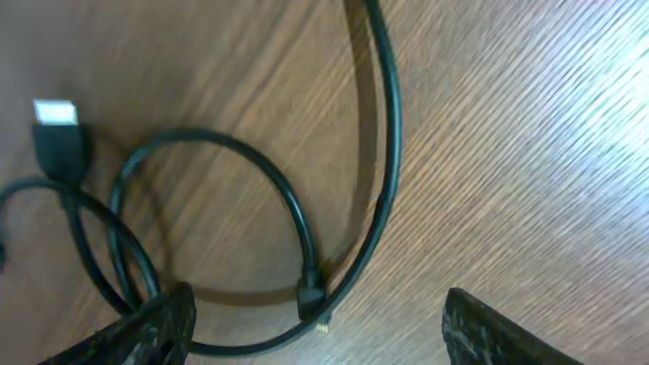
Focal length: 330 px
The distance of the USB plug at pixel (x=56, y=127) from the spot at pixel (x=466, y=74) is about 7.3 in.
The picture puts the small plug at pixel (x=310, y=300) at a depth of 6.2 in.
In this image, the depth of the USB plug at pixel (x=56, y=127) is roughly 6.2 in.
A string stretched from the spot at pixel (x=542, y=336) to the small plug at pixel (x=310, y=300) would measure 4.1 in.
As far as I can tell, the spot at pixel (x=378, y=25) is 4.9 in from the camera.
